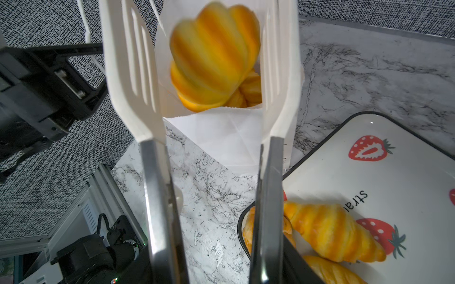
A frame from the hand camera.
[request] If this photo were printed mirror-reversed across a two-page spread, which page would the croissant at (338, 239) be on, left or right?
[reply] Left.
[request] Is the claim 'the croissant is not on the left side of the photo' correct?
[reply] Yes.
